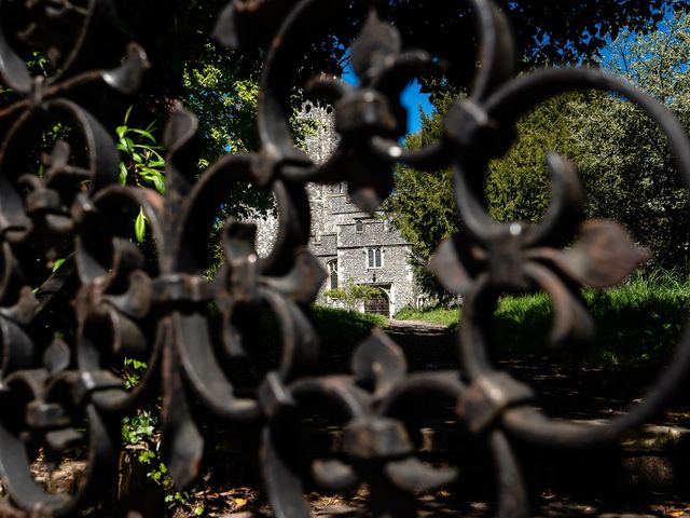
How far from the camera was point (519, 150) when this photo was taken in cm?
2450

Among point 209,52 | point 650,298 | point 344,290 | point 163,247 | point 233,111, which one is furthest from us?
point 344,290

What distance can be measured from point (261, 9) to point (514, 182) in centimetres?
2395

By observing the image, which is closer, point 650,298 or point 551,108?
point 650,298

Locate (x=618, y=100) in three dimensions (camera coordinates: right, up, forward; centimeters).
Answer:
(875, 506, 1952)

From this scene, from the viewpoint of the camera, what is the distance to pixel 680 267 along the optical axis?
1456 centimetres

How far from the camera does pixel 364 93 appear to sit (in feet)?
2.63

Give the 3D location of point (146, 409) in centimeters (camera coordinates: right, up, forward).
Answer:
(-94, -71, 287)

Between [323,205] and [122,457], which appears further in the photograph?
[323,205]

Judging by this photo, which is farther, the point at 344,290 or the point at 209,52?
the point at 344,290

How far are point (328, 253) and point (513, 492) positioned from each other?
47547mm

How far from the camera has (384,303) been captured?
46.9 m

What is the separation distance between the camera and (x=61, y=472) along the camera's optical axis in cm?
206

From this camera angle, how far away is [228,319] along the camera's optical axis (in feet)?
3.02

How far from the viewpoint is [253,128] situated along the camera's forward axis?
19641 mm

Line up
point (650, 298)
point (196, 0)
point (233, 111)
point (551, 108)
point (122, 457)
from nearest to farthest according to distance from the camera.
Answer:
point (122, 457), point (196, 0), point (650, 298), point (233, 111), point (551, 108)

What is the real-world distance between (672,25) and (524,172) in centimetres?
682

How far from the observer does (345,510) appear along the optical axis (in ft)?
10.00

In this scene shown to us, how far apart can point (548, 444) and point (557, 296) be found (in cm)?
15

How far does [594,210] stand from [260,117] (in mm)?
22595

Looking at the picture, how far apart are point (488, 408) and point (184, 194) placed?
2.09 ft

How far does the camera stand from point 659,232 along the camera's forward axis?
1977cm

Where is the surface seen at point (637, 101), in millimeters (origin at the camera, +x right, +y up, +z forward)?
(322, 172, 670)
